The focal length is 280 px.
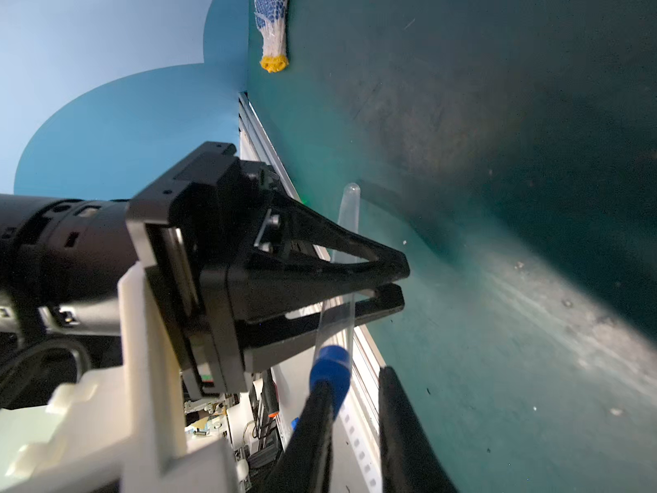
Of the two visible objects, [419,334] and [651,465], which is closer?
[651,465]

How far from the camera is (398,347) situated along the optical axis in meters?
0.20

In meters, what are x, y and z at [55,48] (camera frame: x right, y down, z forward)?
(-0.380, -0.258, 0.404)

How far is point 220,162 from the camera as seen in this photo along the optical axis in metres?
0.11

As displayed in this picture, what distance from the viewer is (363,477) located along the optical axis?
290 mm

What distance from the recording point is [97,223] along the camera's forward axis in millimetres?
121

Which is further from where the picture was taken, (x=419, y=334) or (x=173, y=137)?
(x=173, y=137)

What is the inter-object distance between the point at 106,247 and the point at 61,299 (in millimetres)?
29

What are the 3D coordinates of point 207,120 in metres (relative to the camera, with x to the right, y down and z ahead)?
(-0.224, -0.222, 0.529)

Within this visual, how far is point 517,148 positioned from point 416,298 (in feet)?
0.33

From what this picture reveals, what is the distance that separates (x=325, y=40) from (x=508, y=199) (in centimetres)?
20.0

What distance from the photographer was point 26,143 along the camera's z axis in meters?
0.46

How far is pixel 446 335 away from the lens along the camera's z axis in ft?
0.52

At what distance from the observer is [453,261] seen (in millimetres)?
147

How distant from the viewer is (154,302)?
100 mm

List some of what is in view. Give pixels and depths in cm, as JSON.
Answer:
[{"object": "blue stopper", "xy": [330, 362], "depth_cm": 9.6}]

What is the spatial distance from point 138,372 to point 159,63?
0.53 meters

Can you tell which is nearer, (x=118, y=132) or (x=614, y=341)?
(x=614, y=341)
